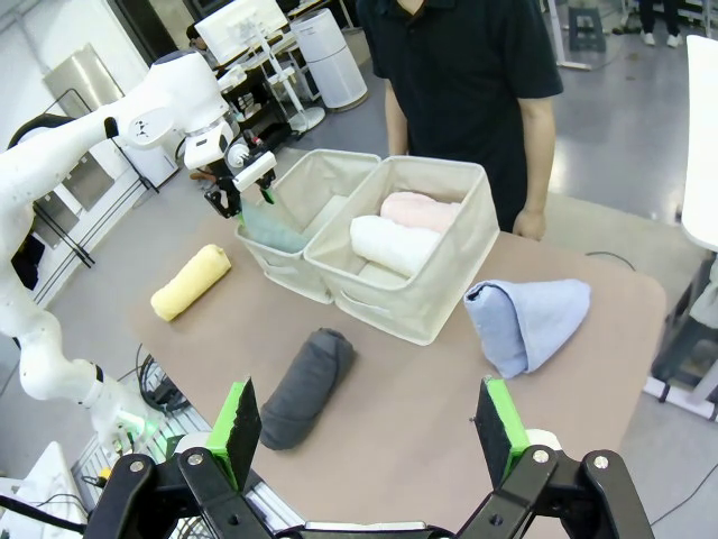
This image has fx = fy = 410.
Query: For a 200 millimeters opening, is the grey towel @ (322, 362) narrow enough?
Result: Yes.
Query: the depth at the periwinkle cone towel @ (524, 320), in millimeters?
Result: The depth is 470 millimeters.
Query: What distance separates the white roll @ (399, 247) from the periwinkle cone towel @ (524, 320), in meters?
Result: About 0.257 meters.
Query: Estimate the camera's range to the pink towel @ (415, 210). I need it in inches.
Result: Its depth is about 29.0 inches.
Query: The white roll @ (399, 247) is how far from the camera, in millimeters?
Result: 663 millimeters.
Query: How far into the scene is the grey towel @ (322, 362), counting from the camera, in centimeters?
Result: I'd estimate 61.7 centimeters.
